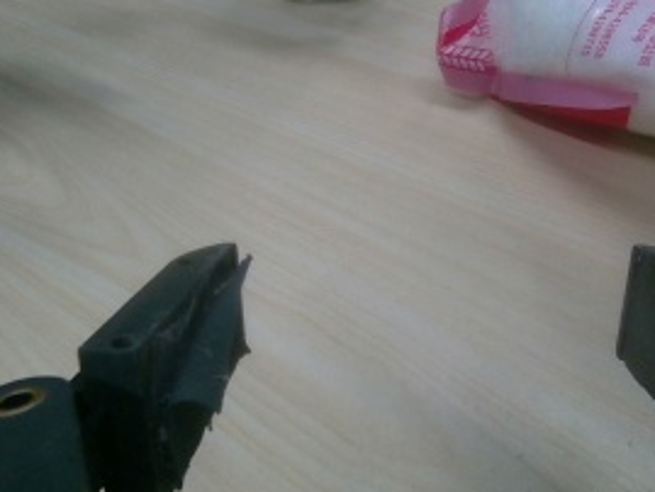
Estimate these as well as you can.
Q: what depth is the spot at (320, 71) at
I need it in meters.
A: approx. 0.240 m
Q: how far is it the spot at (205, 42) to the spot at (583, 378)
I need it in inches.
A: approx. 9.4 in
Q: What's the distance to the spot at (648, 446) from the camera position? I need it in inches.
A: approx. 4.7 in
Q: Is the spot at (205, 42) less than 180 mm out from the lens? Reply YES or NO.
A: NO
